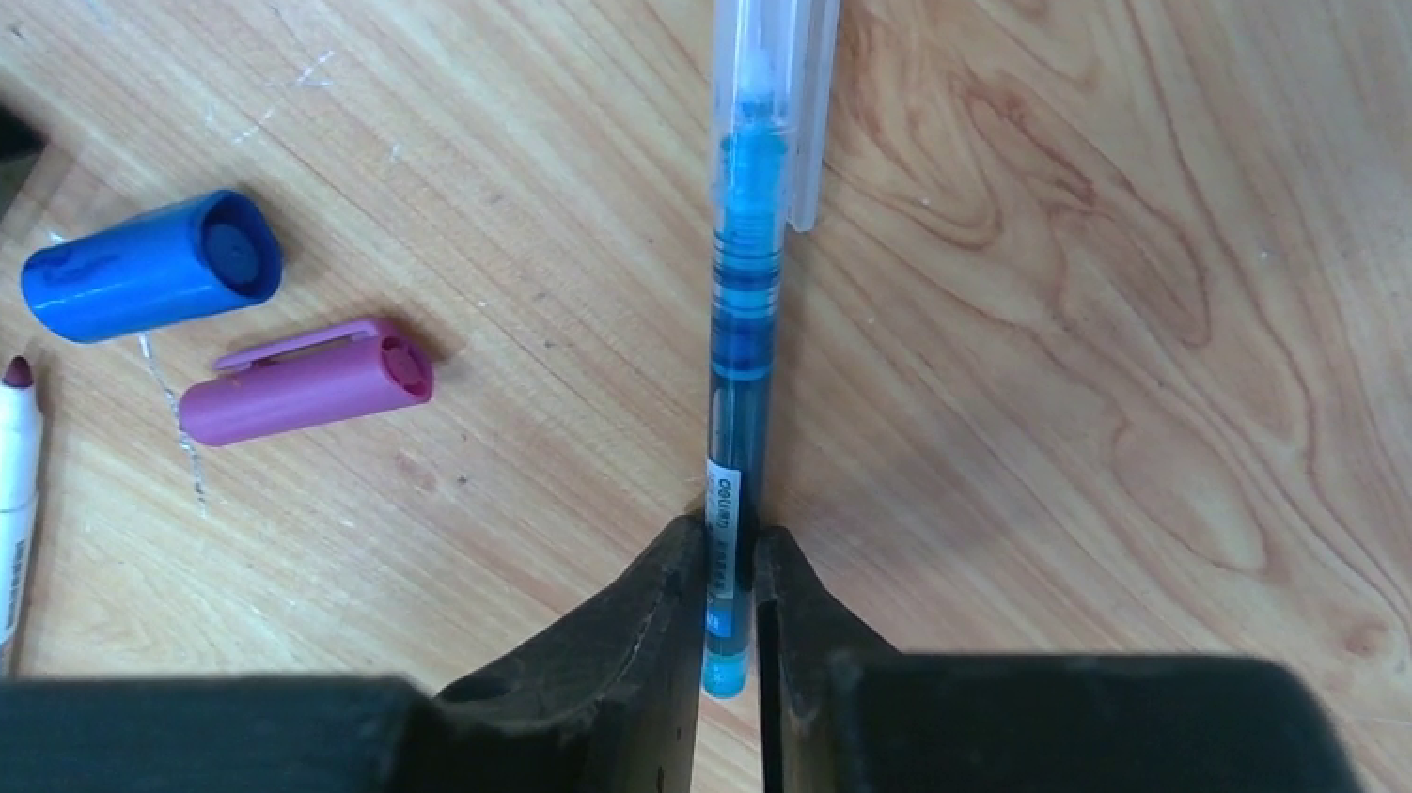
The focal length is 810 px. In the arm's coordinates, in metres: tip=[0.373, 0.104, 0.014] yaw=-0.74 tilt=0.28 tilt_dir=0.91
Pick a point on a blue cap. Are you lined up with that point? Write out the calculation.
Blue cap: at (185, 264)
Spot straight below the gripper: (728, 534)
Gap right in the picture ≈ -0.071 m
Gap up in the picture ≈ 0.058 m
Picture right, in the arm's axes = (cos(yaw), sin(yaw)) = (cos(-0.74), sin(-0.74)) = (0.738, -0.674)
Picture up, in the arm's axes = (-sin(yaw), cos(yaw)) = (0.674, 0.738)
Move = gap right × picture right + gap up × picture up = -0.071 × (0.738, -0.674) + 0.058 × (0.674, 0.738) = (-0.013, 0.091) m
Target = tip + move = (0.373, 0.104) + (-0.013, 0.091) = (0.360, 0.195) m
Length of the move = √((-0.013)² + 0.091²) = 0.092 m
Lined up (within 0.02 m)? 0.092 ≥ 0.02, so no
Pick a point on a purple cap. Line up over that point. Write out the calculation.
Purple cap: at (284, 386)
Spot straight below the gripper: (728, 534)
Gap right in the picture ≈ -0.068 m
Gap up in the picture ≈ 0.036 m
Picture right, in the arm's axes = (cos(yaw), sin(yaw)) = (cos(-0.74), sin(-0.74)) = (0.738, -0.674)
Picture up, in the arm's axes = (-sin(yaw), cos(yaw)) = (0.674, 0.738)
Move = gap right × picture right + gap up × picture up = -0.068 × (0.738, -0.674) + 0.036 × (0.674, 0.738) = (-0.026, 0.072) m
Target = tip + move = (0.373, 0.104) + (-0.026, 0.072) = (0.347, 0.176) m
Length of the move = √((-0.026)² + 0.072²) = 0.077 m
Lined up to begin with (within 0.02 m)? 0.077 ≥ 0.02, so no
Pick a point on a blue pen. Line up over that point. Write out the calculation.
Blue pen: at (788, 151)
Spot straight below the gripper: (728, 534)
Gap right in the picture ≈ 0.011 m
Gap up in the picture ≈ 0.071 m
Picture right, in the arm's axes = (cos(yaw), sin(yaw)) = (cos(-0.74), sin(-0.74)) = (0.738, -0.674)
Picture up, in the arm's axes = (-sin(yaw), cos(yaw)) = (0.674, 0.738)
Move = gap right × picture right + gap up × picture up = 0.011 × (0.738, -0.674) + 0.071 × (0.674, 0.738) = (0.056, 0.045) m
Target = tip + move = (0.373, 0.104) + (0.056, 0.045) = (0.429, 0.149) m
Length of the move = √(0.056² + 0.045²) = 0.072 m
Lined up to begin with (within 0.02 m)? 0.072 ≥ 0.02, so no
